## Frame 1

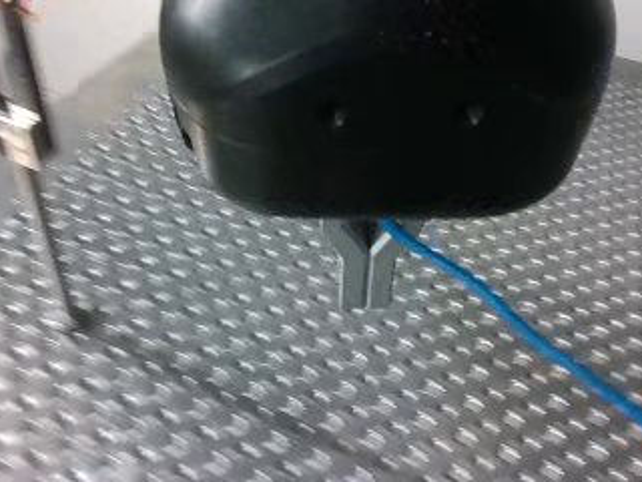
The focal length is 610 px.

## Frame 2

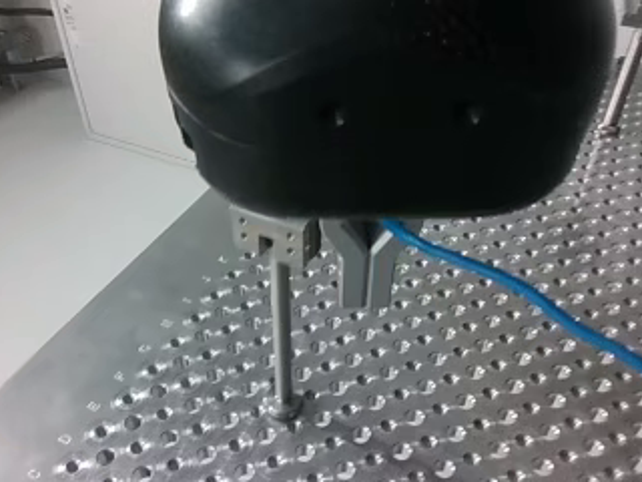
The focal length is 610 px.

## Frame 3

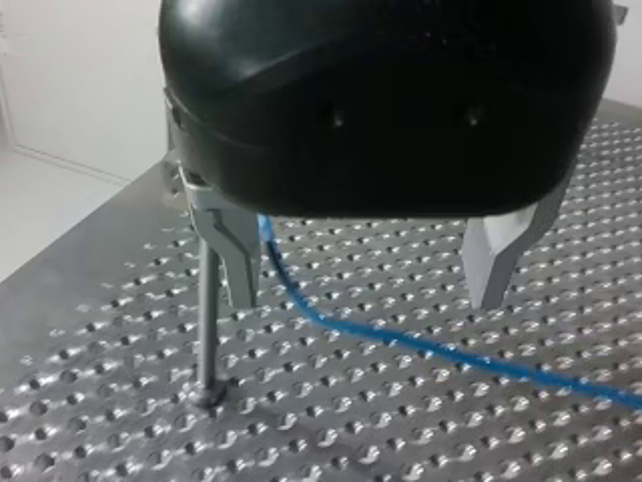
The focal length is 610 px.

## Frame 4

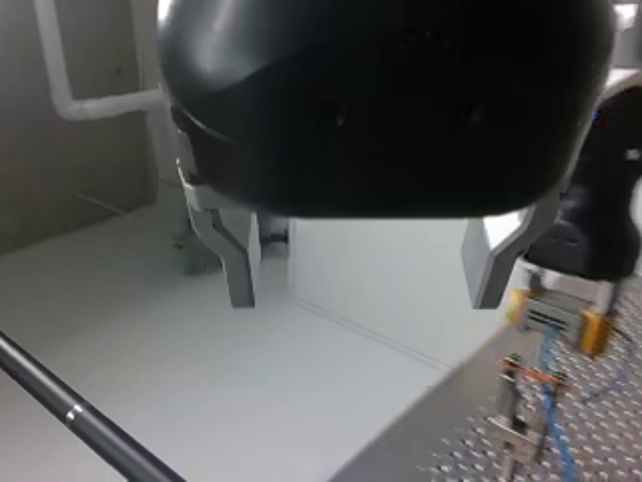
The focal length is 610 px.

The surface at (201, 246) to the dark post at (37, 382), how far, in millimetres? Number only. 1595
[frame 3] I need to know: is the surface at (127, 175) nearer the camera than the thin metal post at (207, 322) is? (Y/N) N
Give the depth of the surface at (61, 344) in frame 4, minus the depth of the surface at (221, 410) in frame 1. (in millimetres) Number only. 1554
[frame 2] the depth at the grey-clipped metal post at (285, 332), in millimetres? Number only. 262
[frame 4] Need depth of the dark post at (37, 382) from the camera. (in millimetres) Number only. 636
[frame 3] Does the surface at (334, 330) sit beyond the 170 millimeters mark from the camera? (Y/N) Y
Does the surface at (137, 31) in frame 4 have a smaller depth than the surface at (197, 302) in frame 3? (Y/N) N
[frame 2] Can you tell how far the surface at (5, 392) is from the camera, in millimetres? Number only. 300
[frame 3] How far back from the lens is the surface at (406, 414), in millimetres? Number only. 293
